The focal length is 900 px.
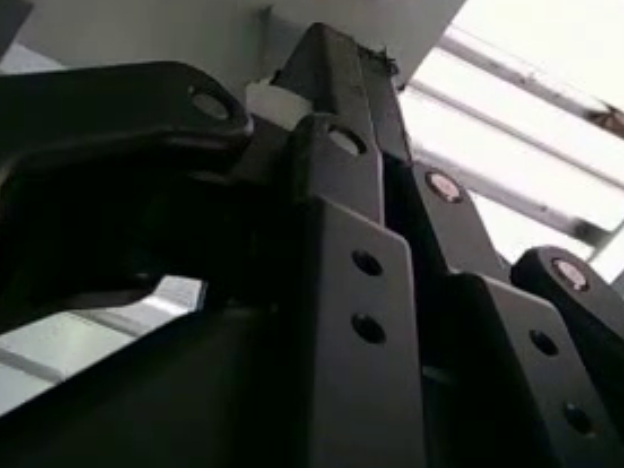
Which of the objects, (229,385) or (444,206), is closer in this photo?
(229,385)

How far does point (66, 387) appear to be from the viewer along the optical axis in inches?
2.94

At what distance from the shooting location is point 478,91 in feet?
0.912

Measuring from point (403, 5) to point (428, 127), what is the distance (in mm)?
48

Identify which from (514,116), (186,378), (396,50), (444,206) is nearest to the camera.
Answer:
(186,378)

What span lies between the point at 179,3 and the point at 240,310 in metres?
0.180

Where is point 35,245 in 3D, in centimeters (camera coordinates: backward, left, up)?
(-9.8, 3.0, -0.1)

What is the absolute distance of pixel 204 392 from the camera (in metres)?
0.079

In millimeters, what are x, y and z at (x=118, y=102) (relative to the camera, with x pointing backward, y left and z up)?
(-102, 22, 15)

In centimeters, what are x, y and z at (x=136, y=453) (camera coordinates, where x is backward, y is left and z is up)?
(-7.0, 1.4, -1.7)

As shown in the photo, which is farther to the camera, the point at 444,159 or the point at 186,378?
the point at 444,159

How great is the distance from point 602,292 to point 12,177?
77mm

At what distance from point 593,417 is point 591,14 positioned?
0.198 meters

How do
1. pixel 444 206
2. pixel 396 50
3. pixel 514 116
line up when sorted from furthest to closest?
pixel 514 116 → pixel 396 50 → pixel 444 206

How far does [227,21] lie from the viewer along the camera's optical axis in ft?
0.839

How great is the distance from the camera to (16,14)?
0.803ft

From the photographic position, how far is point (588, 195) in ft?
0.995

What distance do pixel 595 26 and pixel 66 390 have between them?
228mm

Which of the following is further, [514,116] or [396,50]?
[514,116]

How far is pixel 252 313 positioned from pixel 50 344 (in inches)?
10.96

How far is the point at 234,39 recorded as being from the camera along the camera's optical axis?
260 mm

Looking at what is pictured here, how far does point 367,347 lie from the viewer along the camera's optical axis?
82mm

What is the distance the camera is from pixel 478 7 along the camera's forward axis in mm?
259
